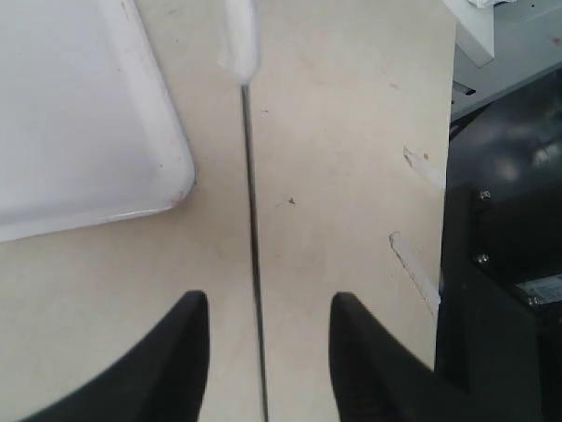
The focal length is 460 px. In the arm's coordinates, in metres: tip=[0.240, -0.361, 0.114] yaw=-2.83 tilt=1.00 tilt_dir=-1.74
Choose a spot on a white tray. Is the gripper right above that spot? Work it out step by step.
White tray: at (79, 144)
Where the gripper would land: (113, 372)
Error right in the image ≈ -0.035 m
Error up in the image ≈ 0.110 m
Image right, in the arm's axes = (cos(yaw), sin(yaw)) = (cos(-2.83), sin(-2.83)) = (-0.952, -0.307)
Image up, in the arm's axes = (-sin(yaw), cos(yaw)) = (0.307, -0.952)
Move = error right × image right + error up × image up = -0.035 × (-0.952, -0.307) + 0.110 × (0.307, -0.952) = (0.067, -0.094) m
New position = tip + move = (0.240, -0.361) + (0.067, -0.094) = (0.307, -0.455) m
Length of the move = √(0.067² + (-0.094)²) = 0.115 m
Lined up (within 0.02 m)? 0.115 ≥ 0.02, so no
